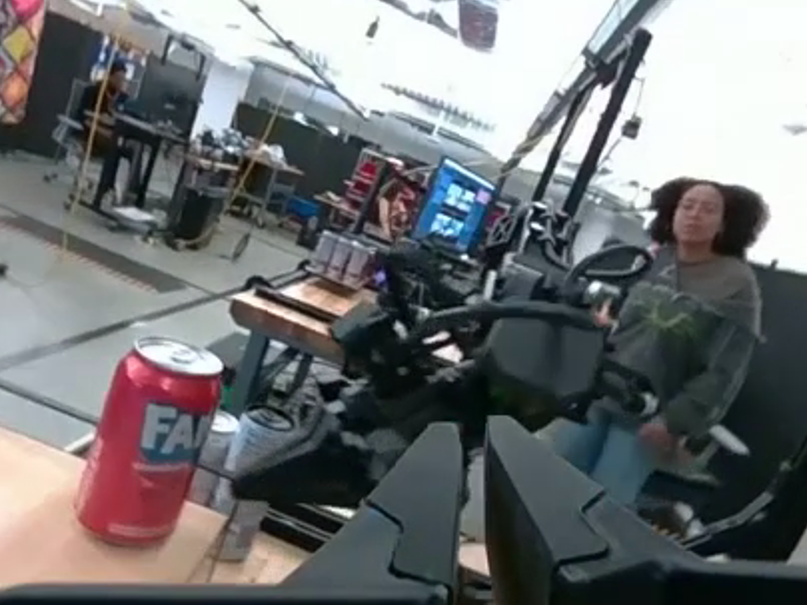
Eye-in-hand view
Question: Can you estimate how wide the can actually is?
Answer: 6.1 cm

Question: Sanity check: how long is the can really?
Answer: 13.2 cm

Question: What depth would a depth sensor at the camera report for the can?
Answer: 38.4 cm

